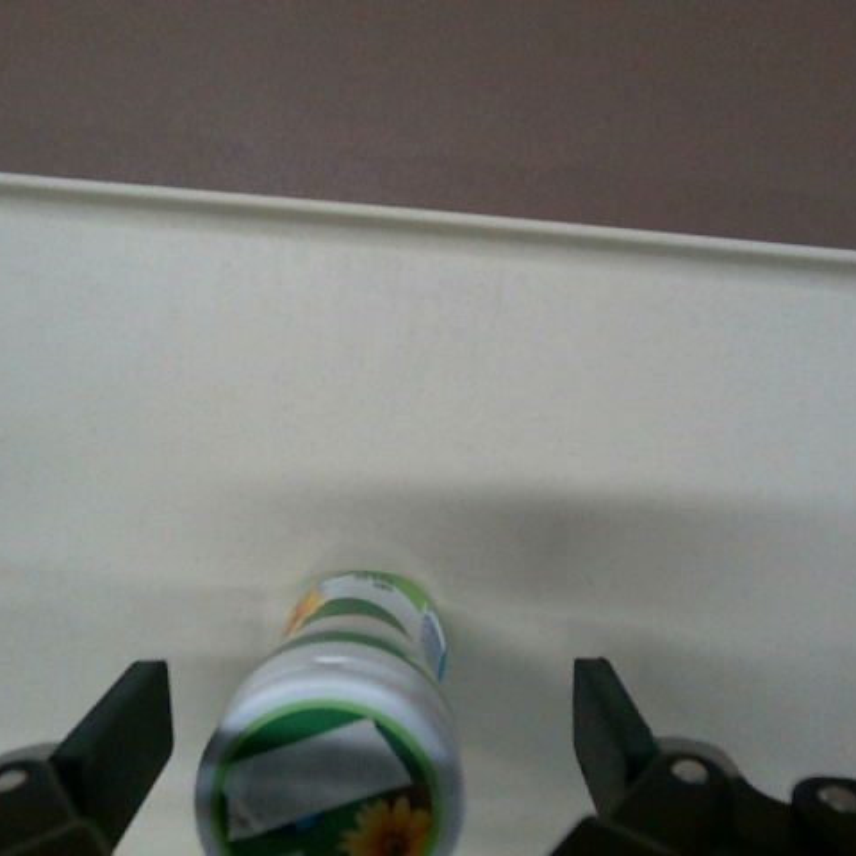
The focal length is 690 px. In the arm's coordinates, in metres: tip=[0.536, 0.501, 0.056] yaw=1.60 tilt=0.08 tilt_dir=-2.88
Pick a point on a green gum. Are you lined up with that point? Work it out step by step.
Green gum: at (336, 765)
Spot straight below the gripper: (375, 664)
Gap right in the image ≈ -0.007 m
Gap up in the image ≈ -0.013 m
Image right, in the arm's axes = (cos(yaw), sin(yaw)) = (cos(1.60), sin(1.60)) = (-0.029, 1.000)
Image up, in the arm's axes = (-sin(yaw), cos(yaw)) = (-1.000, -0.029)
Move = gap right × image right + gap up × image up = -0.007 × (-0.029, 1.000) + (-0.013) × (-1.000, -0.029) = (0.013, -0.007) m
Target = tip + move = (0.536, 0.501) + (0.013, -0.007) = (0.549, 0.494) m
Distance to move = √(0.013² + (-0.007)²) = 0.015 m
Lined up (within 0.02 m)? 0.015 < 0.02, so yes
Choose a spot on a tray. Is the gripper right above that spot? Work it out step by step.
Tray: at (589, 448)
Spot straight below the gripper: (375, 664)
Gap right in the image ≈ 0.062 m
Gap up in the image ≈ 0.043 m
Image right, in the arm's axes = (cos(yaw), sin(yaw)) = (cos(1.60), sin(1.60)) = (-0.029, 1.000)
Image up, in the arm's axes = (-sin(yaw), cos(yaw)) = (-1.000, -0.029)
Move = gap right × image right + gap up × image up = 0.062 × (-0.029, 1.000) + 0.043 × (-1.000, -0.029) = (-0.045, 0.061) m
Target = tip + move = (0.536, 0.501) + (-0.045, 0.061) = (0.491, 0.562) m
Distance to move = √((-0.045)² + 0.061²) = 0.076 m
Lined up (within 0.02 m)? 0.076 ≥ 0.02, so no
